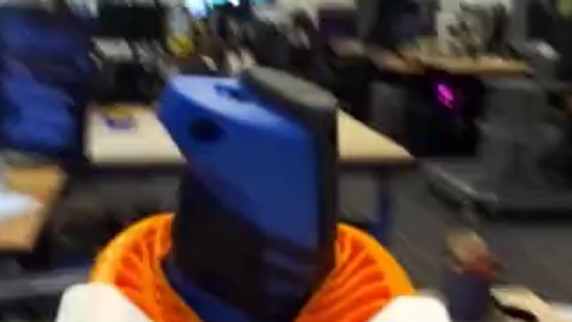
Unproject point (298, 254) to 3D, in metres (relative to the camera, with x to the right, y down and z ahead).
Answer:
(0.003, 0.022, 0.153)

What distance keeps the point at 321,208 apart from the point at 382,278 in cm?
2.1

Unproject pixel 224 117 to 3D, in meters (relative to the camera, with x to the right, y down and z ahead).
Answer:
(-0.015, -0.010, 0.151)

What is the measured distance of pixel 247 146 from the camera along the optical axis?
15.1 cm

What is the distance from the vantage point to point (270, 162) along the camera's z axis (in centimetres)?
15.0

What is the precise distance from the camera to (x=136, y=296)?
141mm

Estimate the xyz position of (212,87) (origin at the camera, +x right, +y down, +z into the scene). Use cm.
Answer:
(-1.9, -1.8, 16.0)

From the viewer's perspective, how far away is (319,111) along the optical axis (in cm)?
15.1

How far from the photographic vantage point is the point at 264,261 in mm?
154

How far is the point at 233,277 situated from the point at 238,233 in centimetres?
1.1

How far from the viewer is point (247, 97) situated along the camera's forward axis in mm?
160

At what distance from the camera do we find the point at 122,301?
13.5 centimetres

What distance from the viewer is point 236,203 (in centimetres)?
15.4

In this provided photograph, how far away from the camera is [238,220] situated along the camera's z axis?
15.4cm
